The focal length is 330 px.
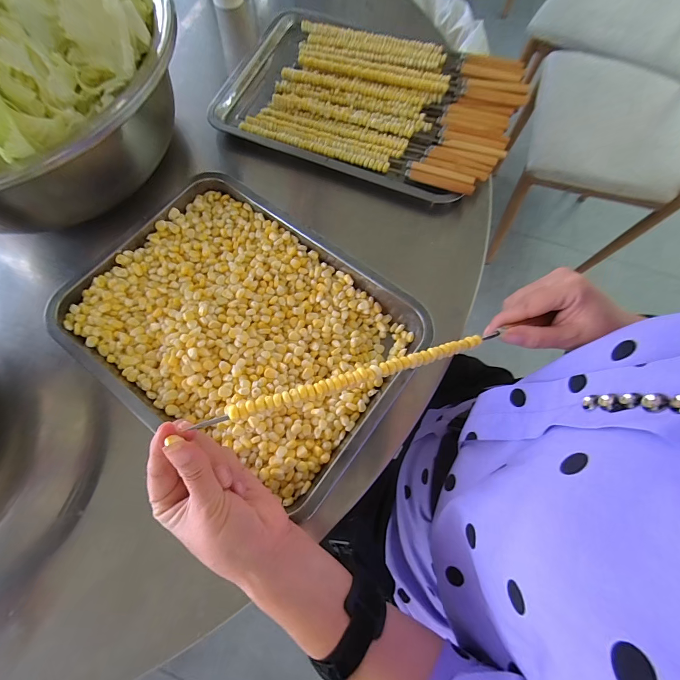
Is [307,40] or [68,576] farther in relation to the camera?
[307,40]

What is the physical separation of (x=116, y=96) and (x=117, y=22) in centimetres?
6.2

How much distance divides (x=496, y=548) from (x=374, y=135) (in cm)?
48.4

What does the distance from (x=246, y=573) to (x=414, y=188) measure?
1.447 ft

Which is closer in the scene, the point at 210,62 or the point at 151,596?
the point at 151,596

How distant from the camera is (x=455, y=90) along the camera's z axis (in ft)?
1.527

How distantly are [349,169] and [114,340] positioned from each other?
350 millimetres

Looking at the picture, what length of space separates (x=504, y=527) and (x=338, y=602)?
0.136m

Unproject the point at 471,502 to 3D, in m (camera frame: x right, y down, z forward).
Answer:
(0.105, 0.130, 0.264)

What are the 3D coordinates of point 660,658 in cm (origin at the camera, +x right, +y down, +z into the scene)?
(12.6, 12.6, 13.0)

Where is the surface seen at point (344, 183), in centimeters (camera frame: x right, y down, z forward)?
(0.6, -21.4, 45.0)

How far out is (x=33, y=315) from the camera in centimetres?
39.7

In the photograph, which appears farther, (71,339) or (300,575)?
(71,339)

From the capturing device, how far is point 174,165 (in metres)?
0.495

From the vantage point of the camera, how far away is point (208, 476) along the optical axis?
0.223 m

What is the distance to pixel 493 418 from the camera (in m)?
0.308

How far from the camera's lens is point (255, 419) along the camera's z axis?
1.033 ft

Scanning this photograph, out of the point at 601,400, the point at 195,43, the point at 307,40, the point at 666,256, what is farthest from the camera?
the point at 666,256

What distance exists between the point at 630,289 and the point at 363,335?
133.6 cm

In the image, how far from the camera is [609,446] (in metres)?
0.187

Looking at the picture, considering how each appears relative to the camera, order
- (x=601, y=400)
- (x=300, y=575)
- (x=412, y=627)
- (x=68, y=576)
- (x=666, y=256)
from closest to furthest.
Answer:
1. (x=601, y=400)
2. (x=300, y=575)
3. (x=412, y=627)
4. (x=68, y=576)
5. (x=666, y=256)

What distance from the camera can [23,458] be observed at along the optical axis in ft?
1.163

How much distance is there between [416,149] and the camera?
444 millimetres
